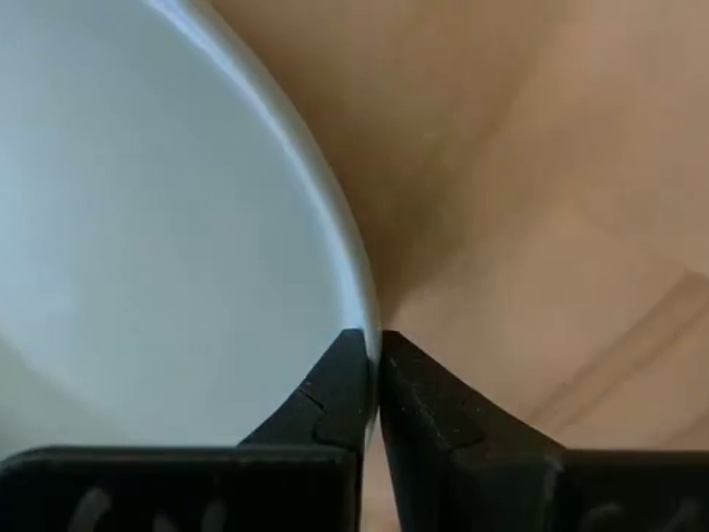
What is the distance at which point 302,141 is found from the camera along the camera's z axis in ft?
0.296

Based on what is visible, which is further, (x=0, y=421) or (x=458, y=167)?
(x=0, y=421)

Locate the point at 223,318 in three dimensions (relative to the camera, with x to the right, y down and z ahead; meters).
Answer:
(-0.035, 0.014, 0.126)

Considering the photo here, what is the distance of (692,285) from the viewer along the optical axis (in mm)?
103

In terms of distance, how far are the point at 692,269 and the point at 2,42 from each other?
152mm

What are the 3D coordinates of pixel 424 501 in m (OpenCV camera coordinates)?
(0.010, 0.035, 0.071)

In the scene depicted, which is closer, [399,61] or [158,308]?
[399,61]

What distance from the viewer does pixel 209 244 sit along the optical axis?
115 mm

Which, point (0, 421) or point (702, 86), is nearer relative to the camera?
point (702, 86)

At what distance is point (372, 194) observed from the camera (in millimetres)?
104

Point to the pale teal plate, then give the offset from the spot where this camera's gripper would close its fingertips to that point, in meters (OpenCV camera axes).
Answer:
(79,222), offset (-0.077, -0.032, 0.012)

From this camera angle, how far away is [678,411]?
123 millimetres

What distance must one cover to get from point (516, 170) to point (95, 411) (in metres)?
0.155

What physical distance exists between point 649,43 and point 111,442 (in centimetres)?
18.6

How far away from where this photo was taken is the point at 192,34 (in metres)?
0.086

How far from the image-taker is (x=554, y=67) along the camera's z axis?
0.084 m

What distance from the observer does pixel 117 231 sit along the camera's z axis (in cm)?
12.1

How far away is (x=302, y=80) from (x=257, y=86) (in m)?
0.010
